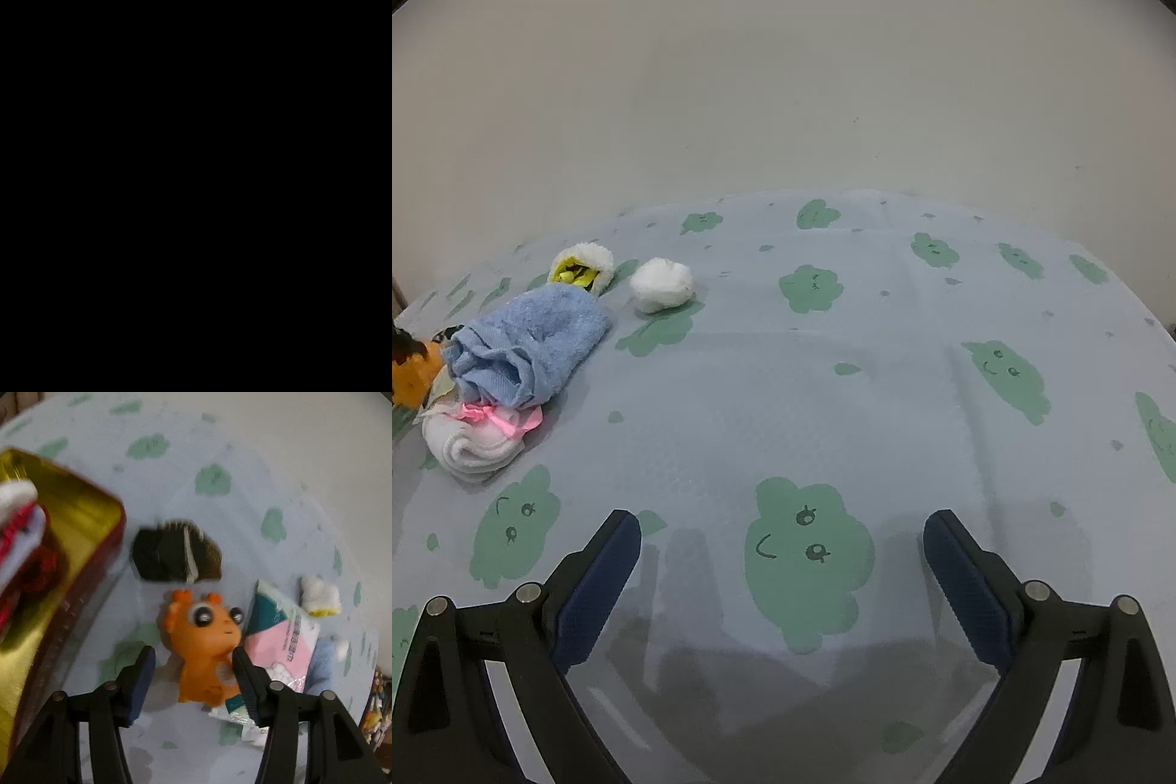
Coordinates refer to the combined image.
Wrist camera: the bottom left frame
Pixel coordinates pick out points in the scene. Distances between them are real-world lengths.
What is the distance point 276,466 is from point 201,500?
0.602 feet

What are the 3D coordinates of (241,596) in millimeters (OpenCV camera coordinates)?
(40, 7, 157)

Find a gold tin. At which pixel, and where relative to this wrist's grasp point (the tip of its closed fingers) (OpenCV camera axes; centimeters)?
(70, 561), offset (-8.6, -6.3, -2.0)

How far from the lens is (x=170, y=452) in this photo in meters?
0.163

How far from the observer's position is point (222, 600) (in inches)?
5.91

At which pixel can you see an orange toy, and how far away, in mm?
[205,642], 110 mm

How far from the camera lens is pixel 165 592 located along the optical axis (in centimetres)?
13.2

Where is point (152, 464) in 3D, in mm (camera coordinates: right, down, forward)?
(-44, -128, 156)

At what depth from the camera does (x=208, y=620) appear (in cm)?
11.5

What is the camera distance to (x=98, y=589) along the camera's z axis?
0.114 m

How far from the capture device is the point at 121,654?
114 mm

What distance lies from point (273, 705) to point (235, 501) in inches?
7.16

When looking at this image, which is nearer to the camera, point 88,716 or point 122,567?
point 88,716

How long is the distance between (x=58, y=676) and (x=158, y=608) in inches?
3.57

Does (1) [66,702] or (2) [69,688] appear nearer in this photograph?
(1) [66,702]

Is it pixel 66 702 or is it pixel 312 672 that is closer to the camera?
pixel 66 702

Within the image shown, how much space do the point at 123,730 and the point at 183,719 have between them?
0.163 feet

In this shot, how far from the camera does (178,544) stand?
12.6 cm

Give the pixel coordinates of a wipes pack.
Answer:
(284, 636)

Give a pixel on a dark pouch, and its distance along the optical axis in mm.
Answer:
(175, 558), 126 mm

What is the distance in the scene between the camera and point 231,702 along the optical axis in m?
0.123
